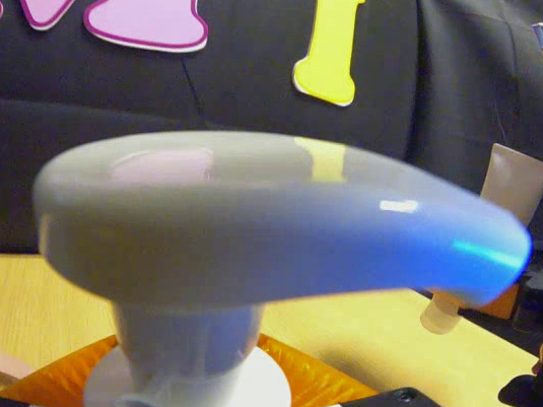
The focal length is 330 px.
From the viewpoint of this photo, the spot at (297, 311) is 41.2 centimetres away.
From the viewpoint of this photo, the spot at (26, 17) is 20.8 centimetres away.
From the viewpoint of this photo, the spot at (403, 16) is 58.8 centimetres away.
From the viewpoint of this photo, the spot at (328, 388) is 9.0 centimetres away.
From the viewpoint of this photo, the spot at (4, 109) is 24.4 centimetres away.
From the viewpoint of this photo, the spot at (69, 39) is 25.3 centimetres away.
